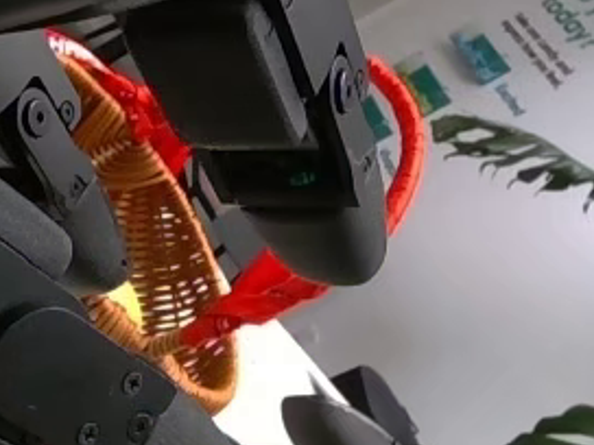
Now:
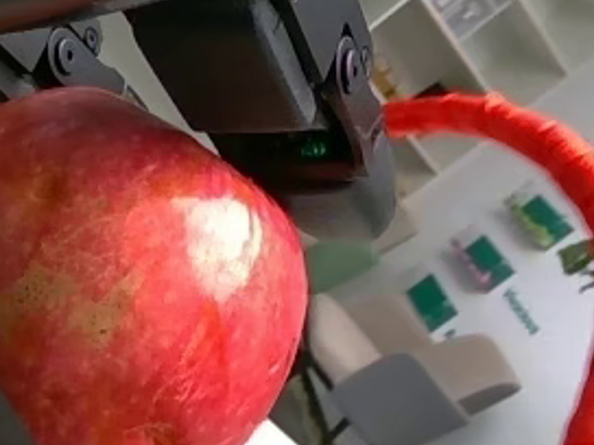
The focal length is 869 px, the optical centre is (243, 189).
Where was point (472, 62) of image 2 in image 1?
out of view
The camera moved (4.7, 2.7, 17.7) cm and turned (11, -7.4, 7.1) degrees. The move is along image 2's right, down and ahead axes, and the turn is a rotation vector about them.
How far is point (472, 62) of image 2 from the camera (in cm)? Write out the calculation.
Same point in image 1: out of view, so can't triangulate
Depth ~ 396.9 cm
